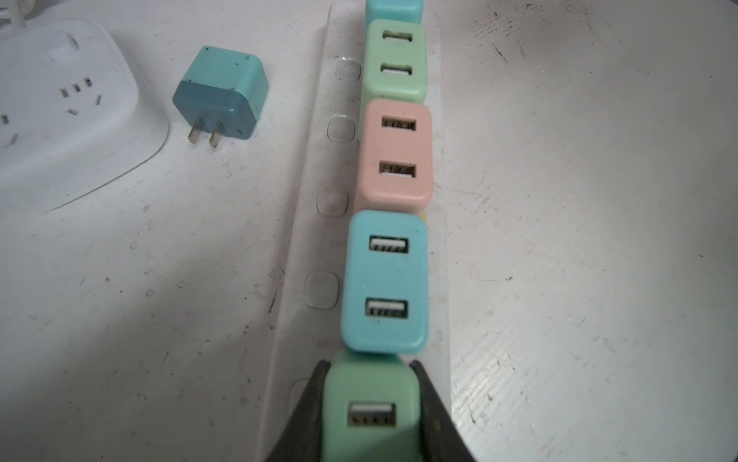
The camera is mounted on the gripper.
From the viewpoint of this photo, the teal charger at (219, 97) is 15.4 centimetres away.
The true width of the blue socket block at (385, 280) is 2.6 centimetres.
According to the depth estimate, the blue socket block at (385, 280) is 8.1 centimetres from the camera.
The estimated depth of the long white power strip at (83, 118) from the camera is 13.9 centimetres.
